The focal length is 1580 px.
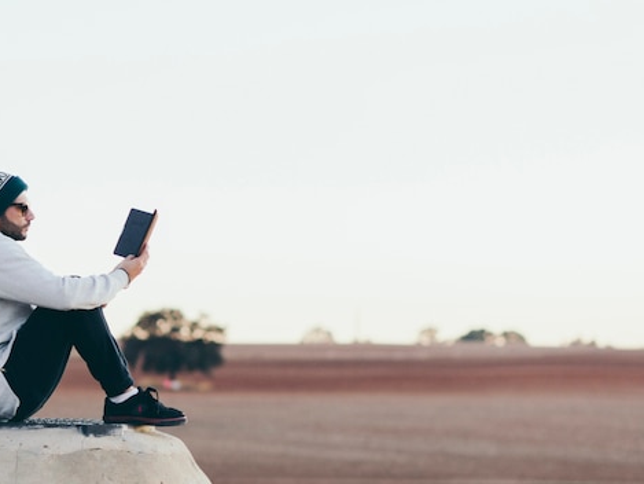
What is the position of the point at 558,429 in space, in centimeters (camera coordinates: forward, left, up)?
(4022, -600, -476)

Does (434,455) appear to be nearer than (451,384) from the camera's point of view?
Yes

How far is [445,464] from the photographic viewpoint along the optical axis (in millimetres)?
31867

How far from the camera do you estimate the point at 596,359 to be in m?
59.8

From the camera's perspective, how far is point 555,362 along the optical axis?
197 feet

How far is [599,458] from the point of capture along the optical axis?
33.3m

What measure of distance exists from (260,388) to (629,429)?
18.4 metres

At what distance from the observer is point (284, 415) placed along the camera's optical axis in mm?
44231

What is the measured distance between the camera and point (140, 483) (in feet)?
23.8

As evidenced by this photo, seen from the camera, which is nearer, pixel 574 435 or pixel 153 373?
pixel 574 435

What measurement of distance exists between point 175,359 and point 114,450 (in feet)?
151

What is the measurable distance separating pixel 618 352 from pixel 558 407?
49.6 ft

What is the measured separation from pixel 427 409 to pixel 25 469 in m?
40.7

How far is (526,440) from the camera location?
37.7 metres

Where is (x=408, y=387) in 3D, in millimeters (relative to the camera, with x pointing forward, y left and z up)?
(56659, -3094, -5182)

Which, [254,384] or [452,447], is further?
[254,384]

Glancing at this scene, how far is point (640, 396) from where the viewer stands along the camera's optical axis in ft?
167

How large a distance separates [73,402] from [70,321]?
43.3 metres

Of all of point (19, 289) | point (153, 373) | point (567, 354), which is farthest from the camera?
point (567, 354)

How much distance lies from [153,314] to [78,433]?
4442 cm

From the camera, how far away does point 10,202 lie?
23.9 feet

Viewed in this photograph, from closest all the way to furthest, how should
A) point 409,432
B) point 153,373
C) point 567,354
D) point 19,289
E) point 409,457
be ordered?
point 19,289 → point 409,457 → point 409,432 → point 153,373 → point 567,354

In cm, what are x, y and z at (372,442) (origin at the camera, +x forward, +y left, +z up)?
(3683, -118, -464)
